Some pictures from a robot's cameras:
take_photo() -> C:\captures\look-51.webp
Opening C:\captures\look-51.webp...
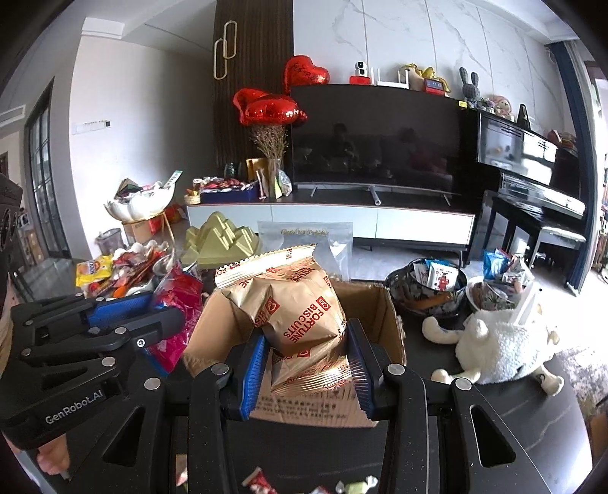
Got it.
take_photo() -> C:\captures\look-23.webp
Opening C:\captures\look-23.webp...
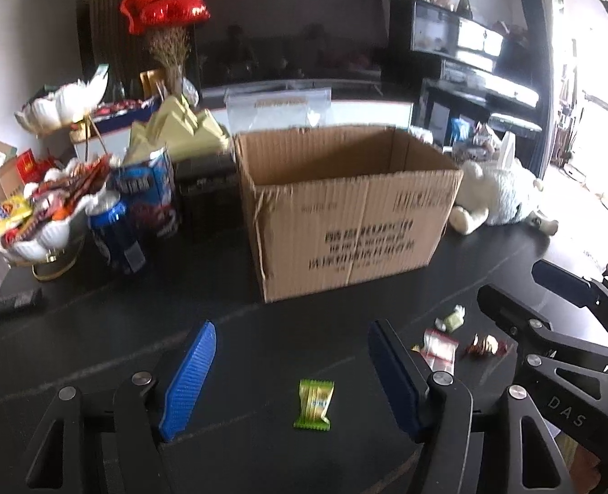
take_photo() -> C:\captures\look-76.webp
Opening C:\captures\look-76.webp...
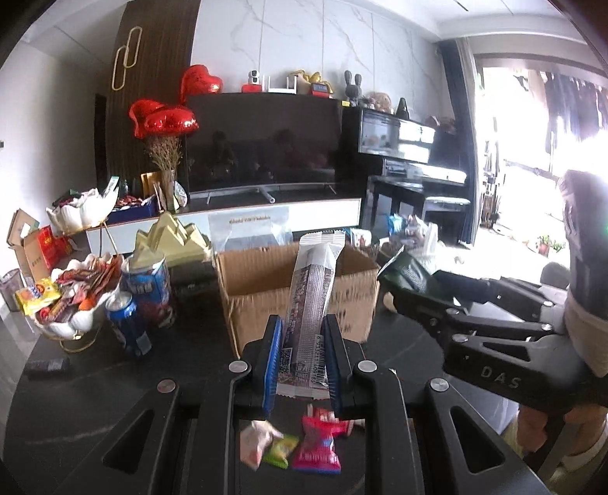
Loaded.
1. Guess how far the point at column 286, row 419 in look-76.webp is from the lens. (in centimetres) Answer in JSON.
{"value_cm": 26.3}
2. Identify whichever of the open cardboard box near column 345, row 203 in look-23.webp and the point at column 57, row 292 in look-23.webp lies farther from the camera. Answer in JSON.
{"value": "point at column 57, row 292 in look-23.webp"}
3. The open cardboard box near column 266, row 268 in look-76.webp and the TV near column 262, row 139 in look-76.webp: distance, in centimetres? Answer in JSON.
{"value_cm": 141.7}
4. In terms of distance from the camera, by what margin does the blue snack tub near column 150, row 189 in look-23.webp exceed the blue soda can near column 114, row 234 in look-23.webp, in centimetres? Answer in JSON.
{"value_cm": 5.1}
